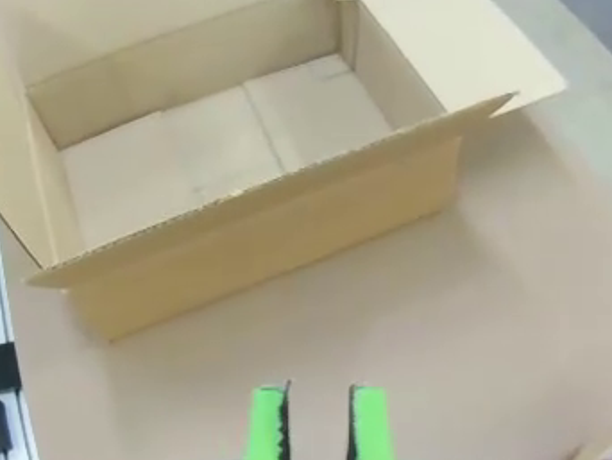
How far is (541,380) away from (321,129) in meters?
0.34

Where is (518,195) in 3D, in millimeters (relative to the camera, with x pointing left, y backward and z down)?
(-210, -621, -34)

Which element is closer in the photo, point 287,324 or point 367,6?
point 287,324

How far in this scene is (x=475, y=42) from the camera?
579mm

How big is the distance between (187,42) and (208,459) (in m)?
0.41

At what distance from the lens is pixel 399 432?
1.659 ft

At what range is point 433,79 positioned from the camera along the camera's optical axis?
56.0cm

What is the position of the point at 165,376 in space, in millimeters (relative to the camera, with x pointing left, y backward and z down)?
(121, -542, 126)

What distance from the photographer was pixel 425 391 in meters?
0.52

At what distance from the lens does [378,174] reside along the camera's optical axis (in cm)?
52.1

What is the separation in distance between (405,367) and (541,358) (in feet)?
0.39

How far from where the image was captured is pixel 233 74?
27.98 inches

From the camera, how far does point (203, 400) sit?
530 millimetres

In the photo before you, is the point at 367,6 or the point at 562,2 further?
the point at 562,2

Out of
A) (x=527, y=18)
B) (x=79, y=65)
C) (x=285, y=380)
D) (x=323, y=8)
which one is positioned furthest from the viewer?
(x=527, y=18)

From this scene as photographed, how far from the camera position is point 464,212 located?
614 millimetres

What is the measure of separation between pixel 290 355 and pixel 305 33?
0.36 m

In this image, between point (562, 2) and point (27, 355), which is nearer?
point (27, 355)

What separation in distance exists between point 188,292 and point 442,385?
0.23m

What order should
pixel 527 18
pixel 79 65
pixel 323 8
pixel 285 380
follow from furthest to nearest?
pixel 527 18, pixel 323 8, pixel 79 65, pixel 285 380

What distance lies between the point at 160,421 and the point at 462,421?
9.89 inches

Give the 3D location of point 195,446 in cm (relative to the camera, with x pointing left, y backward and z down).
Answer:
(8.9, -50.7, 17.7)

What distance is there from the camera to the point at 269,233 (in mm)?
525
